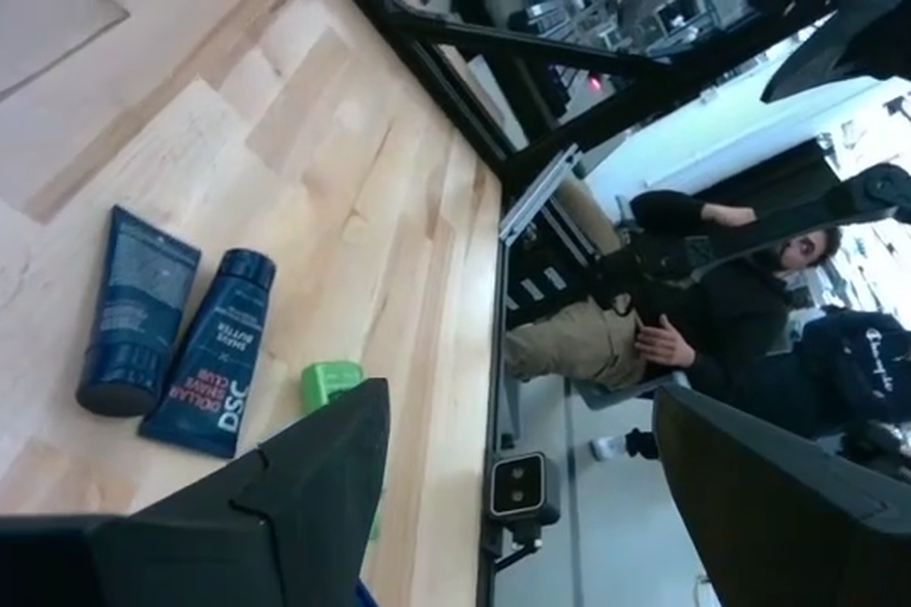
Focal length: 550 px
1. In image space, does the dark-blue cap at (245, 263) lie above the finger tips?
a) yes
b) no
a)
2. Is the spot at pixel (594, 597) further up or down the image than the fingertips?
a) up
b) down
b)
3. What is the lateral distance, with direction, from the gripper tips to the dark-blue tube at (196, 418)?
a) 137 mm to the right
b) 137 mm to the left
b)
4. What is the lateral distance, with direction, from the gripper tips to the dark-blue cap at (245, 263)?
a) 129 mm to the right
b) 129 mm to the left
b)
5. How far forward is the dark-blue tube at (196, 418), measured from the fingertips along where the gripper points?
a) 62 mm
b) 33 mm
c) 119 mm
c)
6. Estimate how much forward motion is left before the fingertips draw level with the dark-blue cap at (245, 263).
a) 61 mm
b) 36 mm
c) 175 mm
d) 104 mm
c)
